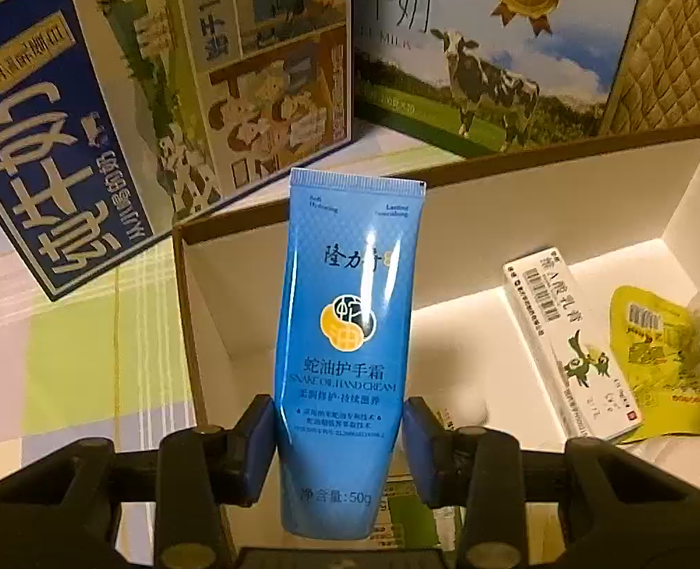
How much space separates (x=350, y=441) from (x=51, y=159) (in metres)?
0.243

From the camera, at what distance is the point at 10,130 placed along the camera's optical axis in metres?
0.235

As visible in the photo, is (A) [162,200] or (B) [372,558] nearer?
(B) [372,558]

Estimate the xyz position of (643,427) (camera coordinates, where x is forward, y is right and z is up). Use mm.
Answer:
(255, 167, -81)

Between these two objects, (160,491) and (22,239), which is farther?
(22,239)

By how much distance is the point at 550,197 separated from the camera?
0.276 meters

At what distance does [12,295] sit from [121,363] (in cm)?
12.3

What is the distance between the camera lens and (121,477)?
91 millimetres

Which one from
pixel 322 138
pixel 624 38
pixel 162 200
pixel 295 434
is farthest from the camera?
pixel 322 138

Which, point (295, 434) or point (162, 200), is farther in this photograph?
point (162, 200)

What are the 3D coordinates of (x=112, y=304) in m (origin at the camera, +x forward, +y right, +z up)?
(0.334, -0.164, -0.014)

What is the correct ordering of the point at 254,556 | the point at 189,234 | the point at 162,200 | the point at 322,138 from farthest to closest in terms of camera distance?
the point at 322,138 > the point at 162,200 > the point at 189,234 > the point at 254,556

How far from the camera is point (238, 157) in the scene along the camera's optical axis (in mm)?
363

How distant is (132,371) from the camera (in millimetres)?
304

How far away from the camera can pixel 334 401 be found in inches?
5.98

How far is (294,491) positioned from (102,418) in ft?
0.629

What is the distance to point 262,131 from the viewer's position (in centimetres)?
36.1

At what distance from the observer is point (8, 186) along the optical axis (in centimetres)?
25.6

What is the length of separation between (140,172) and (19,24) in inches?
5.25

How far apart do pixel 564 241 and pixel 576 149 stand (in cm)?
8.1

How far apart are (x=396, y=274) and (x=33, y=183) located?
0.236m

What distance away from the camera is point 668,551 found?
54 millimetres

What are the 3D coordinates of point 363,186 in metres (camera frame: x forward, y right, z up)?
(0.166, 0.004, 0.032)
